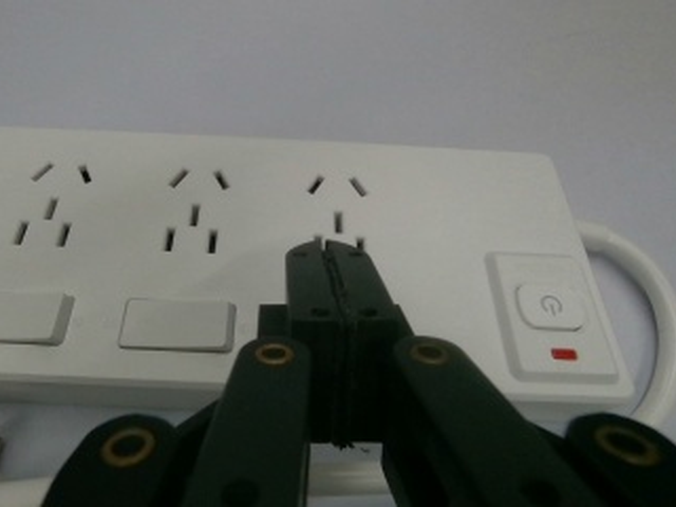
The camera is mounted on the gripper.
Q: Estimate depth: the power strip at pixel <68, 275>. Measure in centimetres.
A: 13.0cm
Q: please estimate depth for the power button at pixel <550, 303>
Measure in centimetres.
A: 12.9cm
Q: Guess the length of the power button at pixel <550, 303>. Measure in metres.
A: 0.018m
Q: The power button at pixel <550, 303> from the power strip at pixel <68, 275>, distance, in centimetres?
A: 13.7cm
